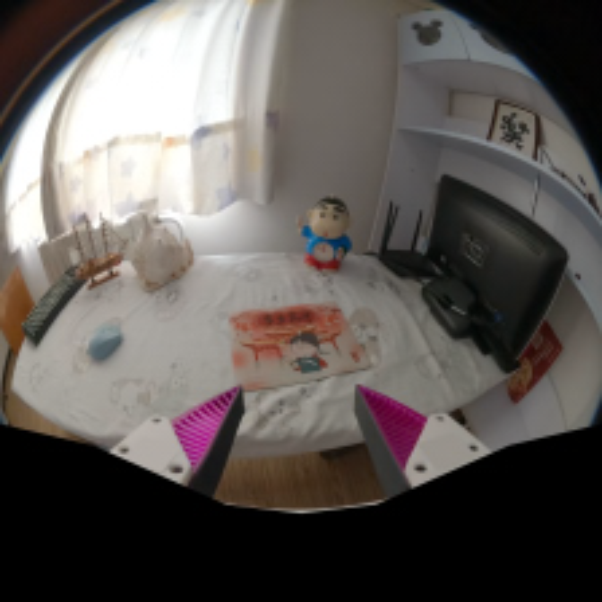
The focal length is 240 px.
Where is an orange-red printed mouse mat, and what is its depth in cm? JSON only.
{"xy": [291, 334], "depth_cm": 49.3}
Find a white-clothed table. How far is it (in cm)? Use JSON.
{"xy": [404, 364], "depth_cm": 45.6}
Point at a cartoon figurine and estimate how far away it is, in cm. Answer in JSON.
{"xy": [326, 235], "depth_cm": 62.2}
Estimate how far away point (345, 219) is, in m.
0.606
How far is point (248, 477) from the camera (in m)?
0.804
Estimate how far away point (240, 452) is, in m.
0.306
